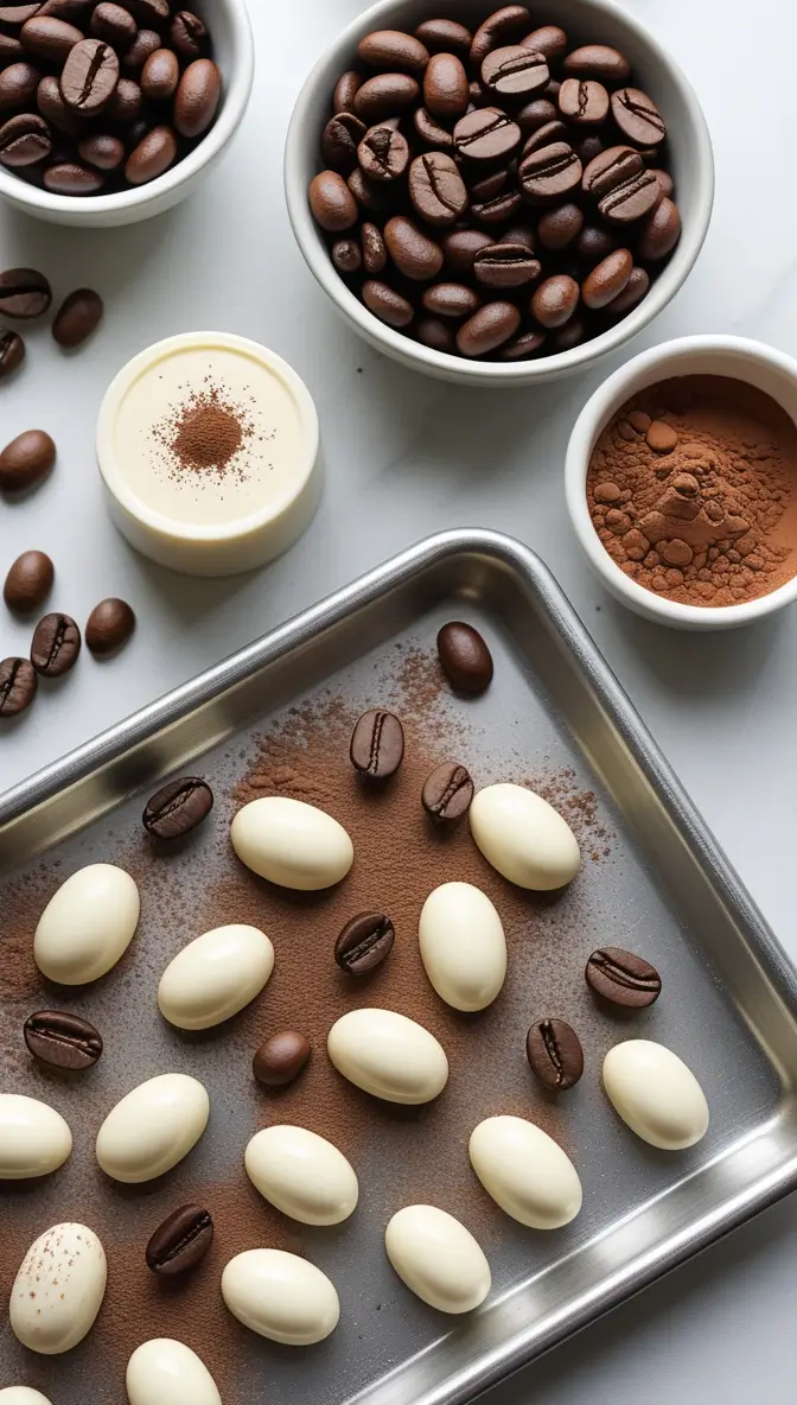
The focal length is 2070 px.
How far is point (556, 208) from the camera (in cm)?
33.6
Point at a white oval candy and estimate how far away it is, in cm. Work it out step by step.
Location: (464, 946)
Opposite edges: (451, 883), (474, 1009)
Apparent span = sqrt((474 - 451)^2 + (1009 - 883)^2) = 128 px
True span: about 2.1 cm
Depth = focal length * true span / apparent span = 2070 * 2.1 / 128 = 34.0 cm
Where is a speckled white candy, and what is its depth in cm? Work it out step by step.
Location: (58, 1289)
Opposite edges: (37, 1351), (81, 1226)
Apparent span = sqrt((81 - 37)^2 + (1351 - 1226)^2) = 133 px
True span: about 2.1 cm
Depth = focal length * true span / apparent span = 2070 * 2.1 / 133 = 32.7 cm
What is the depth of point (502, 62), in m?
0.336
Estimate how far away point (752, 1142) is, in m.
0.347
